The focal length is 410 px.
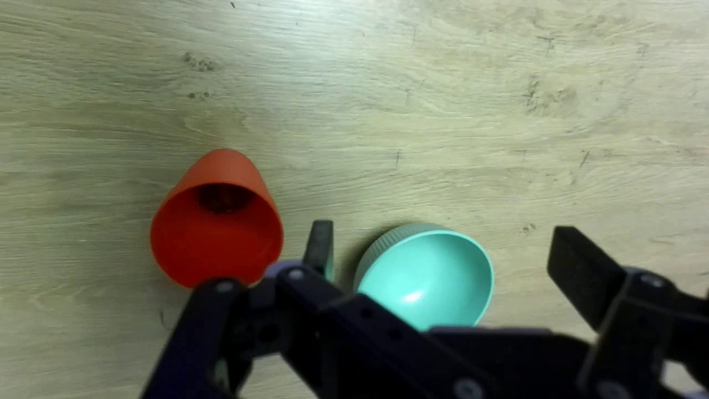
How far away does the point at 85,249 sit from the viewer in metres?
0.381

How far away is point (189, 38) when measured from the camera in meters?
0.342

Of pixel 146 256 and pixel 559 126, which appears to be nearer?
pixel 146 256

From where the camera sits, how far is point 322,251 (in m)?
0.131

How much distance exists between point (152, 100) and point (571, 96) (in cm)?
43.7

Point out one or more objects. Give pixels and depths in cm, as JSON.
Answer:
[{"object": "cup", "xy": [221, 221], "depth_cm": 35.4}, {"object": "bowl", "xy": [432, 277], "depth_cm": 48.4}]

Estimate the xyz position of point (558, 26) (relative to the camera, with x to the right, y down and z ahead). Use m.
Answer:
(0.212, -0.184, 0.430)

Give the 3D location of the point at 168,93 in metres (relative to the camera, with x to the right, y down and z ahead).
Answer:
(-0.164, -0.093, 0.352)

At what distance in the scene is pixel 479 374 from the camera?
0.237ft

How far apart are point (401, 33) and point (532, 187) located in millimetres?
247

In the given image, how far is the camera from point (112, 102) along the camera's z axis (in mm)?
343

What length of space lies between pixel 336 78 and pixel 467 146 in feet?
0.543

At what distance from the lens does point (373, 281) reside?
0.460m

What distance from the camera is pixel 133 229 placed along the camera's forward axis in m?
0.386

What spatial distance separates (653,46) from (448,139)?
10.59 inches

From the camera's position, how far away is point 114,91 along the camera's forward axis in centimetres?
34.1

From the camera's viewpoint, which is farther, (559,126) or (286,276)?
(559,126)

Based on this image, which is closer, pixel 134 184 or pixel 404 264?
pixel 134 184
